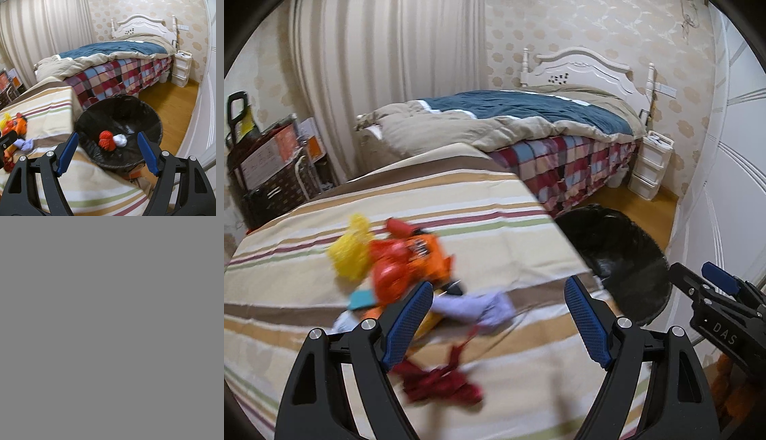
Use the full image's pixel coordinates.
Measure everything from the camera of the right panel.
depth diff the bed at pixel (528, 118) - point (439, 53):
-0.926 m
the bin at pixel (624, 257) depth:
0.404 m
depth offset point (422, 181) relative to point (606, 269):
-0.072 m
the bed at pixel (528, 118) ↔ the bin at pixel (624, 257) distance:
0.453 m
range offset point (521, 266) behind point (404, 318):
0.136 m
